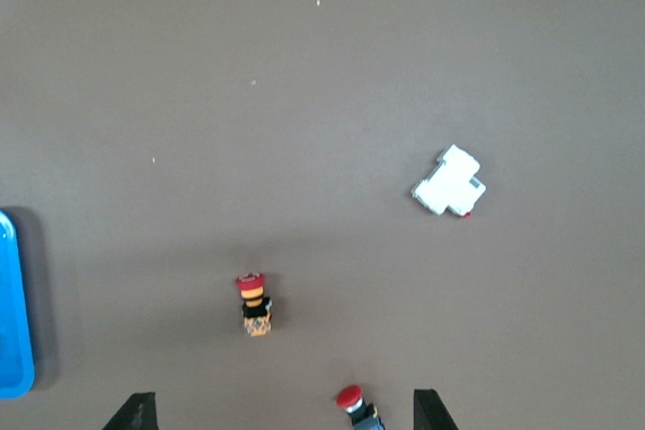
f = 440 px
Q: Give the depth of the white block relative to the camera.
A: 20.8 inches
Q: Before grasping the white block, what lateral and vertical alignment move is needed?
A: 7.1 inches right, 3.4 inches up
